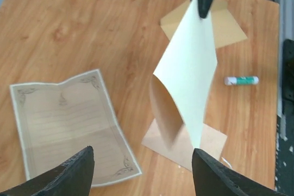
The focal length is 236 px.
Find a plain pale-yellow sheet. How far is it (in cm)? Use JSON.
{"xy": [189, 74], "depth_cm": 20.7}
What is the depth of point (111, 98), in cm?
50.8
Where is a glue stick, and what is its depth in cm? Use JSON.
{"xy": [242, 80], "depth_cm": 56.1}
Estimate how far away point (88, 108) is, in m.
0.482
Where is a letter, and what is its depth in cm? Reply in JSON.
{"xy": [68, 124], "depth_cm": 46.8}
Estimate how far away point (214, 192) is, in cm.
10.3
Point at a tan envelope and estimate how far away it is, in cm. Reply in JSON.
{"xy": [206, 142], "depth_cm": 50.7}
